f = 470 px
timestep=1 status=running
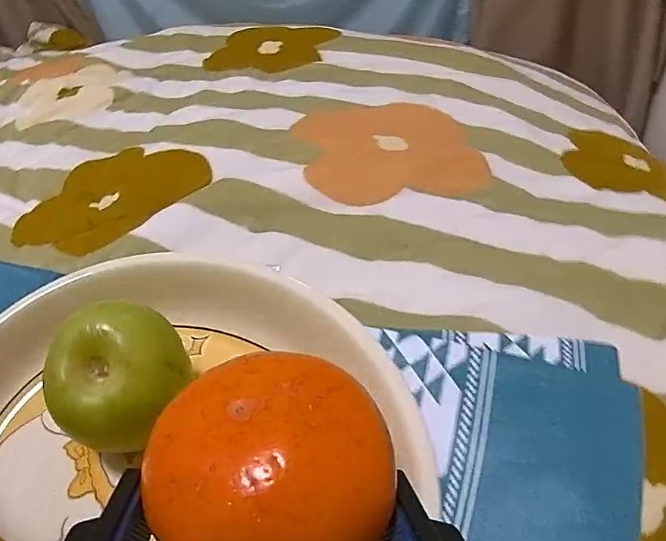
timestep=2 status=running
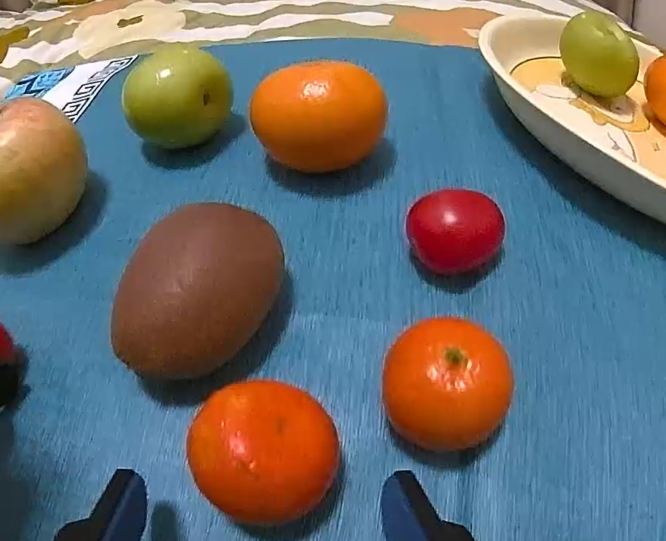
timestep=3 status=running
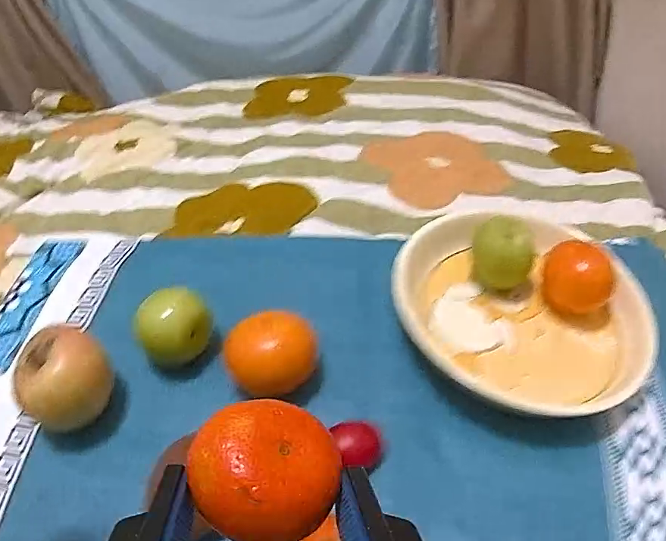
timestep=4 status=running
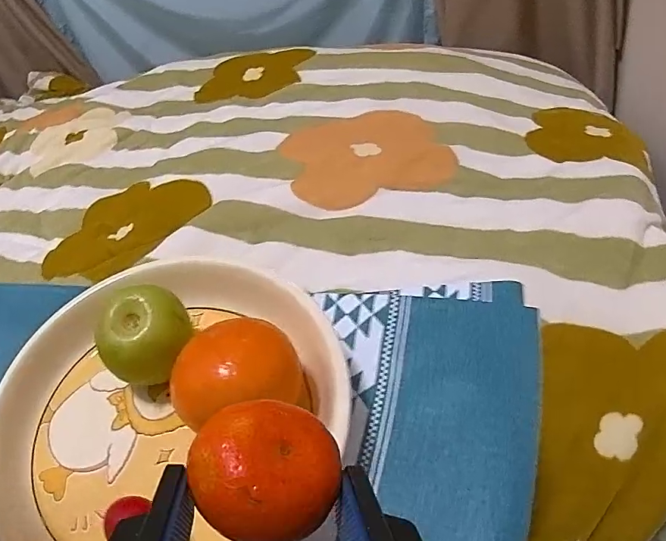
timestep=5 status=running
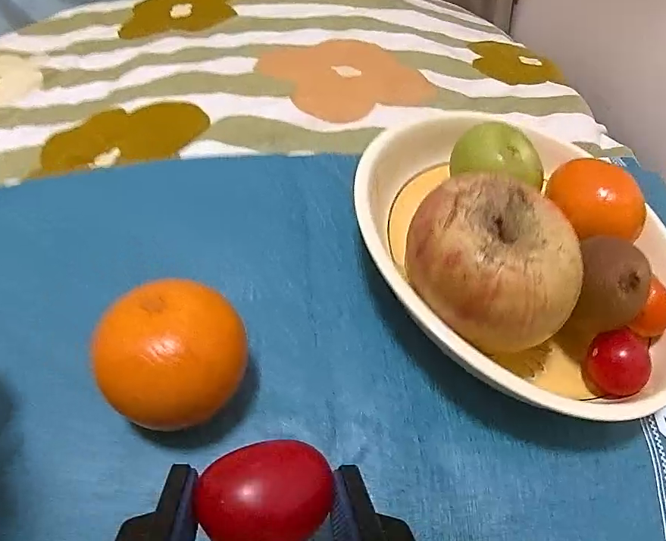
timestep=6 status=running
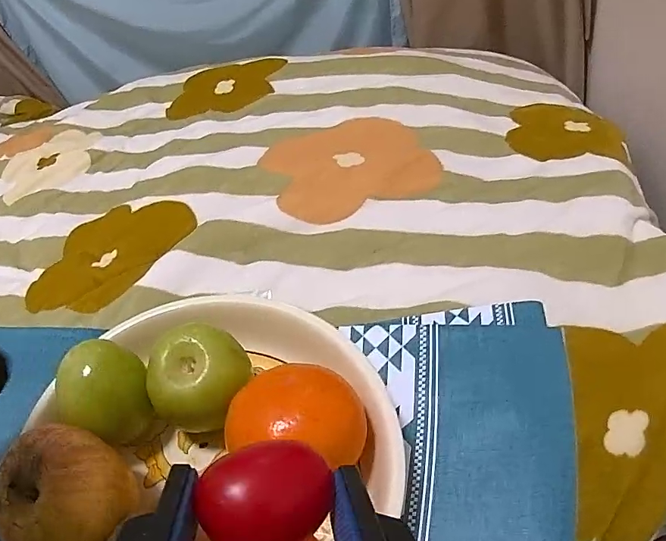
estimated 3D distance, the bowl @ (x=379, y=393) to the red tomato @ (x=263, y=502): 11.1 centimeters
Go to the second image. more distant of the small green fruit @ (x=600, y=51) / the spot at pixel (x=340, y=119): the small green fruit @ (x=600, y=51)
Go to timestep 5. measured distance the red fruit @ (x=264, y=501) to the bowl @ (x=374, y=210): 15.3 centimeters
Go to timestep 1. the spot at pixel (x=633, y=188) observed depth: 58.8 centimeters
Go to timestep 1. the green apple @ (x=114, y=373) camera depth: 12.7 centimeters
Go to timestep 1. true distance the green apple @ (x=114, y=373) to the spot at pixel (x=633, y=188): 71.7 centimeters
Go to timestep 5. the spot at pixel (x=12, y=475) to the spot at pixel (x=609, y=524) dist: 25.9 centimeters
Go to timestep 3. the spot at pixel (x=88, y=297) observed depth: 37.3 centimeters
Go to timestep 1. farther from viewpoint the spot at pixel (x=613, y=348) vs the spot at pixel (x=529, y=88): the spot at pixel (x=529, y=88)
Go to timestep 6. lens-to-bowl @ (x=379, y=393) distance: 19.7 centimeters
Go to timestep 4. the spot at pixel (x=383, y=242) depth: 58.9 centimeters
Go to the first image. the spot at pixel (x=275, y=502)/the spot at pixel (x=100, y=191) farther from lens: the spot at pixel (x=100, y=191)
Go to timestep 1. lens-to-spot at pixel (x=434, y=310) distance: 44.9 centimeters
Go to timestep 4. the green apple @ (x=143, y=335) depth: 20.8 centimeters
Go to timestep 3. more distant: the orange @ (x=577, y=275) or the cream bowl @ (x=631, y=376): the orange
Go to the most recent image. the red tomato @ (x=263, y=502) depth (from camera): 9.2 centimeters
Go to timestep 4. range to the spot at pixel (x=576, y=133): 71.7 centimeters
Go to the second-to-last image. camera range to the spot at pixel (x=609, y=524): 15.5 centimeters
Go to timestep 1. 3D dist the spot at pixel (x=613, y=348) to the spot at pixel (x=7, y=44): 196.7 centimeters
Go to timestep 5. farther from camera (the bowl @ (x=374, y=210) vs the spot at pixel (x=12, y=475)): the bowl @ (x=374, y=210)
